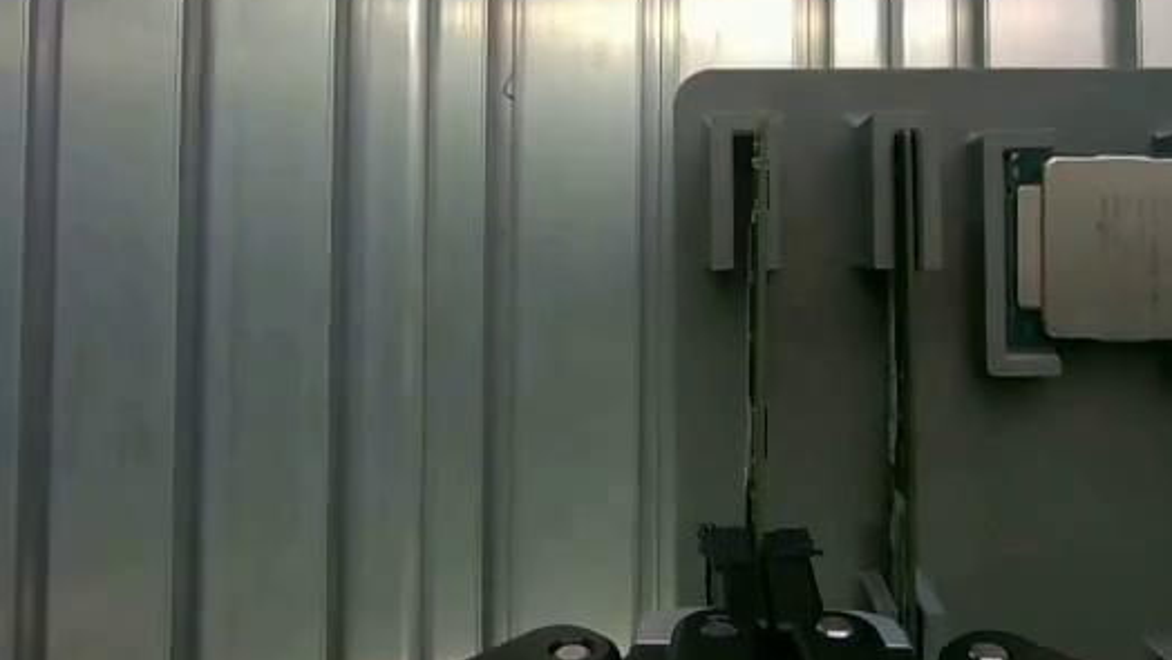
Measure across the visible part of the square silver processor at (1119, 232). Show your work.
Actual size: about 4.3 cm
Endpoints: (1119, 157), (1119, 341)
Apparent size = 341 - 157 = 184 px
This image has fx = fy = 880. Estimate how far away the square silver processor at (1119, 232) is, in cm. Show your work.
Depth = focal length * actual size / apparent size = 880 * 4.3 / 184 = 20.6 cm
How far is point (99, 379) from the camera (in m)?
0.223
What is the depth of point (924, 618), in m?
0.198
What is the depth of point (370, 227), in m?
0.226
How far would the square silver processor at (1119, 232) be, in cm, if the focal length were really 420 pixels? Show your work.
Depth = focal length * actual size / apparent size = 420 * 4.3 / 184 = 9.8 cm
